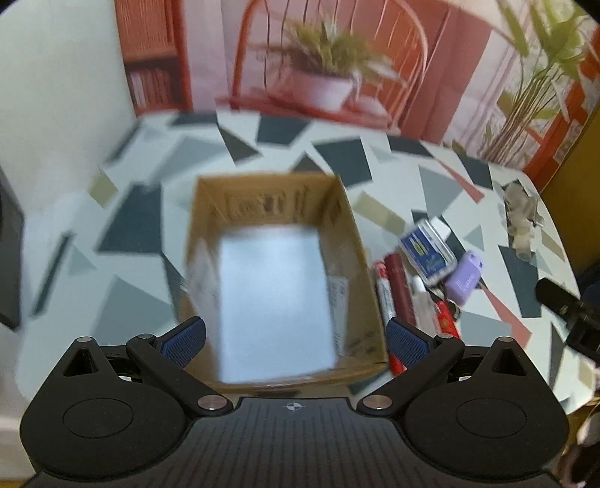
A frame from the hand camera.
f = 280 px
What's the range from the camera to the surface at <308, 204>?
33.9 centimetres
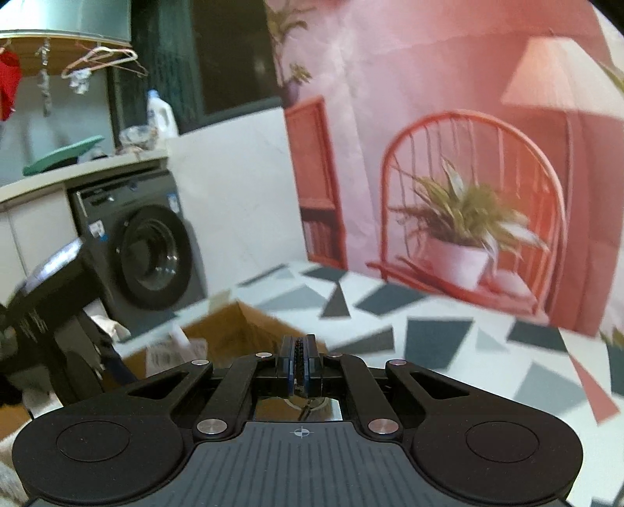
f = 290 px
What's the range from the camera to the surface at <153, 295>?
120.6 centimetres
